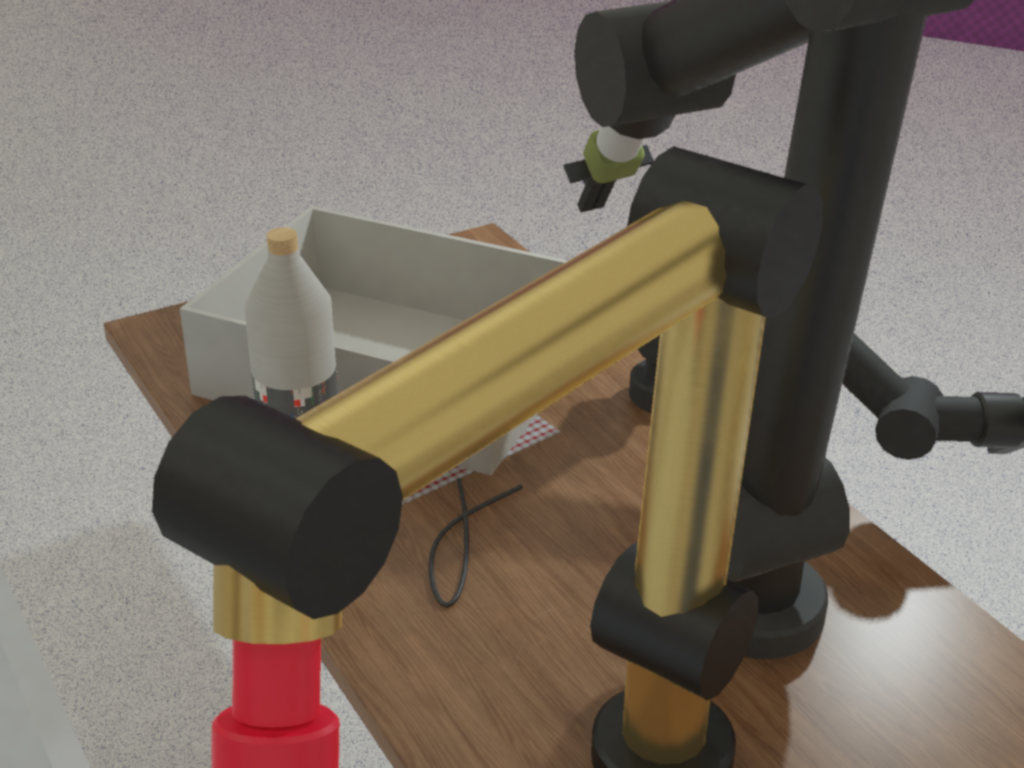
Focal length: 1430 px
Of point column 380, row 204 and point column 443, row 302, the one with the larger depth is point column 380, row 204.
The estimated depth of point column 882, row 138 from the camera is 1.1 m.
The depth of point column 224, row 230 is 3.6 m.
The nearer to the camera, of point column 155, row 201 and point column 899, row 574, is point column 899, row 574.
